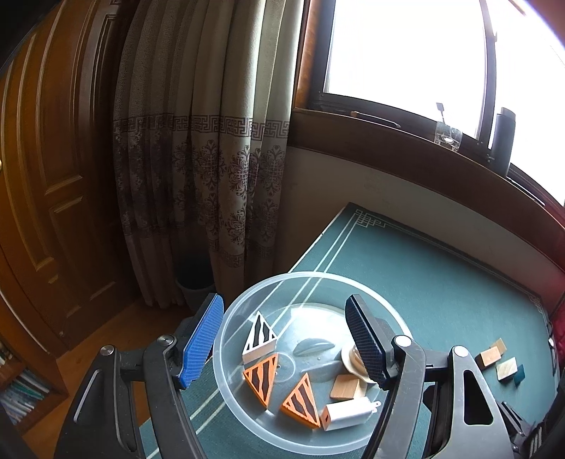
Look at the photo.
**Question:** What's the distance from my viewpoint to the white striped wedge near (x=258, y=335) in millimetres?
**Answer:** 208 millimetres

**Question:** By what amount is the spot at pixel (x=256, y=155) deeper than the white plug adapter near (x=348, y=411) in millimetres?
**Answer:** 402 millimetres

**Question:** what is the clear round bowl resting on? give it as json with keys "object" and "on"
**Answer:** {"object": "clear round bowl", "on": "table"}

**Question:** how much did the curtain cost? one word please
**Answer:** unknown

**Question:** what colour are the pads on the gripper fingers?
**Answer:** blue

